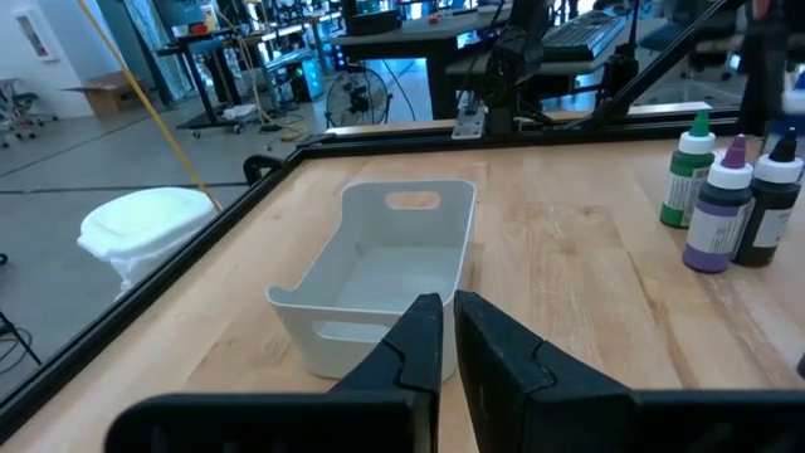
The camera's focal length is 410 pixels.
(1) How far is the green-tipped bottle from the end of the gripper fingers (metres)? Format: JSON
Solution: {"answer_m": 0.40}
